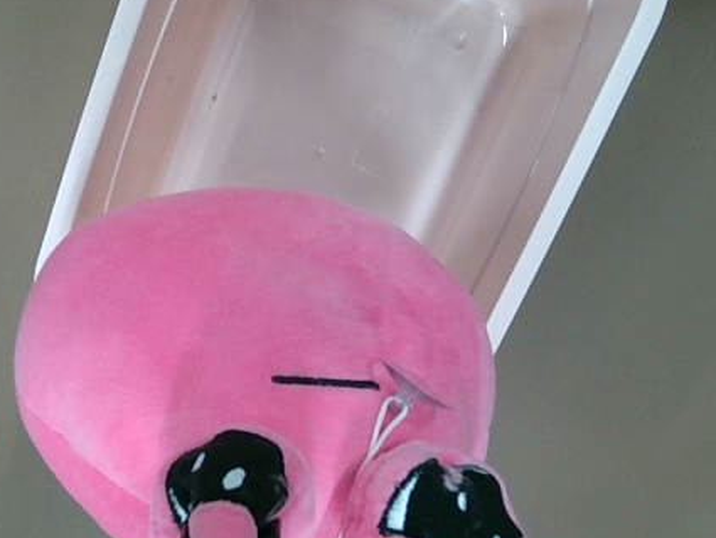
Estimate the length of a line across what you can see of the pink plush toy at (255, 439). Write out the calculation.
Physical size ≈ 14.3 cm
Edges: (59, 478), (492, 393)
Size in pixels = √((492 - 59)² + (478 - 393)²) = 441 px
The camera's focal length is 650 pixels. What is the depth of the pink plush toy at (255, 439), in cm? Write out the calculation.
Distance from the camera = focal length × physical size / size in pixels = 650 × 14.3 / 441 = 21.1 cm
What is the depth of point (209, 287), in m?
0.208
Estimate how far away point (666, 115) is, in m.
0.437
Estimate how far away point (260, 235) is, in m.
0.221
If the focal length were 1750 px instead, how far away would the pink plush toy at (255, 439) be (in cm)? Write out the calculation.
Distance from the camera = focal length × physical size / size in pixels = 1750 × 14.3 / 441 = 56.7 cm
